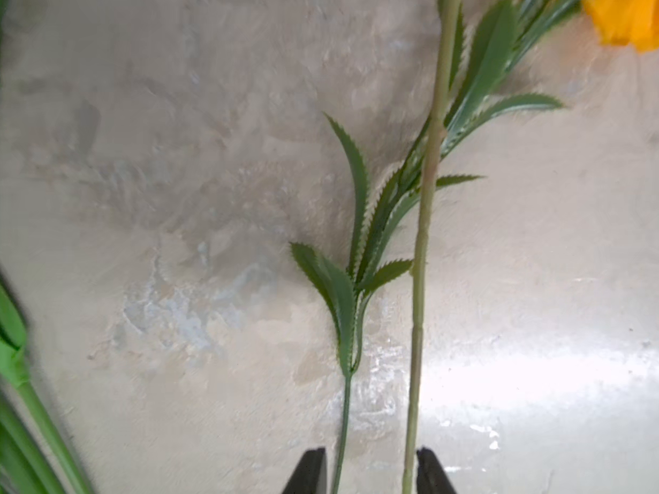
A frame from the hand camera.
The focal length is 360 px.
<question>What's the length of the vector from the leaves at column 336, row 288 to the spot at pixel column 537, row 223 in millimeters? A rough figure will do. Return JSON.</question>
<answer>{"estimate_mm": 75}</answer>
<question>What's the length of the vector from the spot at pixel column 381, row 258 to the spot at pixel column 229, row 298 in millimeters? A rough figure will do. Return JSON.</question>
<answer>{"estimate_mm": 64}</answer>
<question>What's the length of the vector from the spot at pixel column 128, row 313 to the spot at pixel column 207, row 4 in millimeters? A rough figure will do. Return JSON.</question>
<answer>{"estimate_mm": 114}</answer>
<question>What's the length of the vector from the spot at pixel column 491, row 284 to the spot at pixel column 484, row 53 in millimeters? A rough figure will do. Return JSON.</question>
<answer>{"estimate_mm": 72}</answer>
